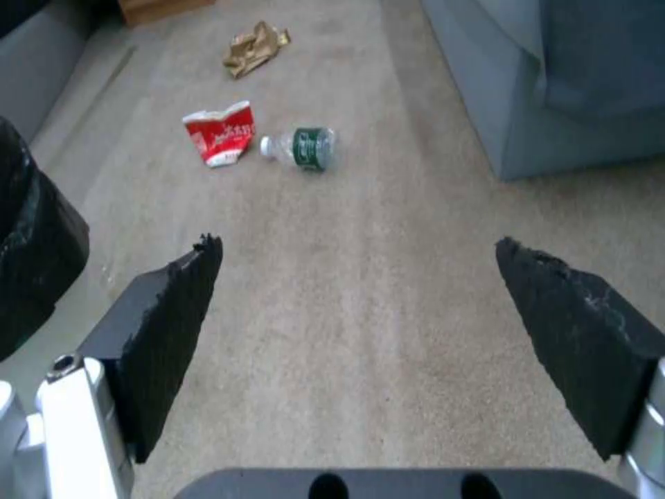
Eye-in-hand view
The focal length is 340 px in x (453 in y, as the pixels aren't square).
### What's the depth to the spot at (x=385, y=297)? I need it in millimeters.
roughly 495 mm

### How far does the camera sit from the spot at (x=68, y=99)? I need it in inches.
roughly 46.3 in

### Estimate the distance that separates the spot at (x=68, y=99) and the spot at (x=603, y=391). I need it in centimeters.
roughly 153.5 cm

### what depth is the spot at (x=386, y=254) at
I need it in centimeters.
roughly 53.8 cm

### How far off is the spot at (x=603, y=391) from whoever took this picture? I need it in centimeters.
roughly 8.1 cm

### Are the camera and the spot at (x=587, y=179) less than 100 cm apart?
yes

